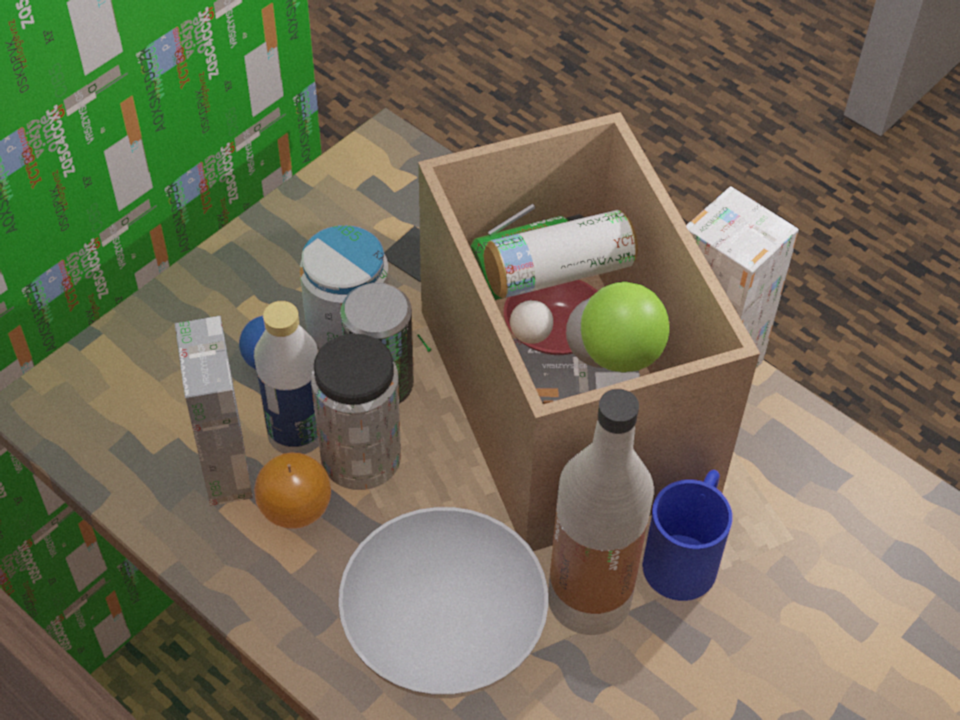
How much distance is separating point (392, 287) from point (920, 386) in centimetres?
142.1

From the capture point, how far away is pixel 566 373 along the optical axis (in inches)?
57.65

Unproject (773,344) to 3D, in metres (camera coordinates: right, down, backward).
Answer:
(0.501, -0.026, -2.662)

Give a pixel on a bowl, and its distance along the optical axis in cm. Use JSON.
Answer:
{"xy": [443, 602], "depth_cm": 139.5}

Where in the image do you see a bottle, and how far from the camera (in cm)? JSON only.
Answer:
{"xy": [287, 380], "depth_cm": 139.3}

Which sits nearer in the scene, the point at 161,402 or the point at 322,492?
the point at 322,492

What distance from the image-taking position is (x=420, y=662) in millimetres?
1359

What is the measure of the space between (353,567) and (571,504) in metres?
0.23

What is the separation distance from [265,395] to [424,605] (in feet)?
0.79

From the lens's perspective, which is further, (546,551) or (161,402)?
(161,402)

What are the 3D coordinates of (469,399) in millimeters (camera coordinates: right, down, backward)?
(-10, 38, -1484)

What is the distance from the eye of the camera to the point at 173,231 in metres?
1.83

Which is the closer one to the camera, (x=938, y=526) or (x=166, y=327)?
(x=938, y=526)

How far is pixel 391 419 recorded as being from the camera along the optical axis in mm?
1400

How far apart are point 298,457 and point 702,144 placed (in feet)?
5.61

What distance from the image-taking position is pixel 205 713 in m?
2.24

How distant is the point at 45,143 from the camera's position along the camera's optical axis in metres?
1.58

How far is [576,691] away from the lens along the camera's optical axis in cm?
135.0

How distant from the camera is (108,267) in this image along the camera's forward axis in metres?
1.77
